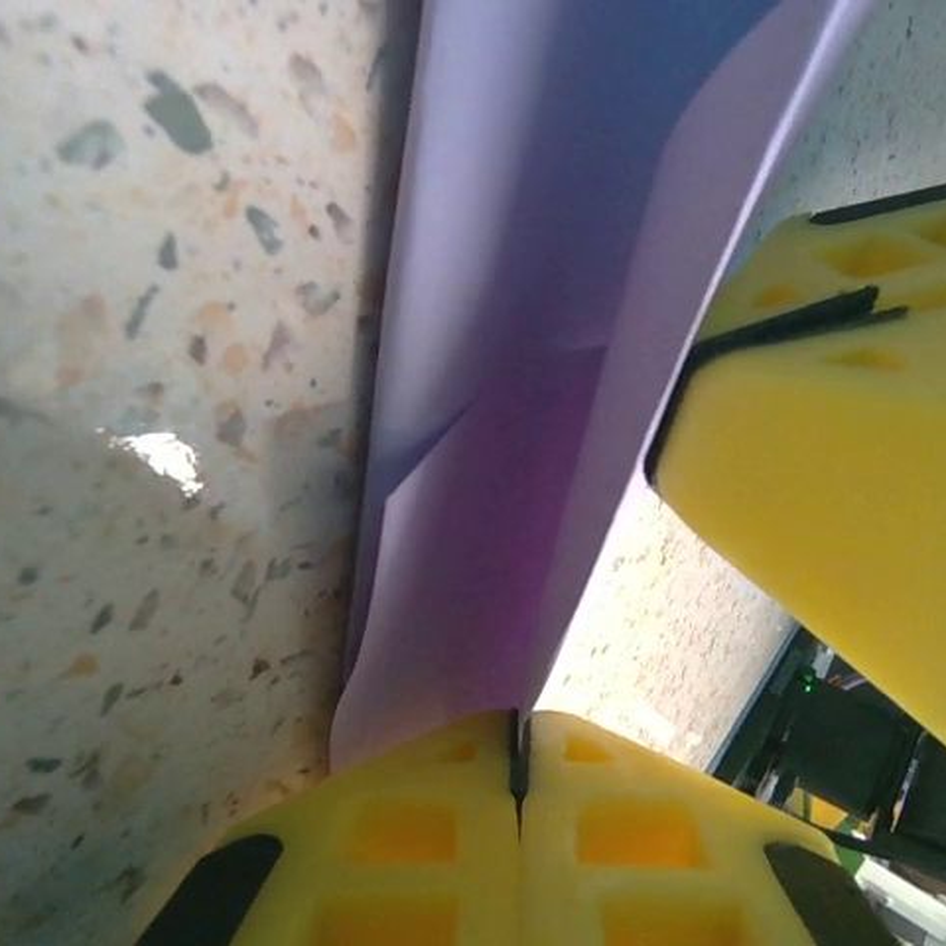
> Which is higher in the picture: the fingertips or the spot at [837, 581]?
the spot at [837, 581]
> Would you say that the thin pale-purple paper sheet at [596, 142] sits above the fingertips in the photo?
yes
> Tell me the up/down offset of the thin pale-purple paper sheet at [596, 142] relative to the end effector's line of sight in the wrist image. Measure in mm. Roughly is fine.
68 mm up
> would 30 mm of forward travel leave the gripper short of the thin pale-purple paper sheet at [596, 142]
no
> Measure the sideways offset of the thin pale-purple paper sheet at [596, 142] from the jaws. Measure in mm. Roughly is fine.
7 mm to the right
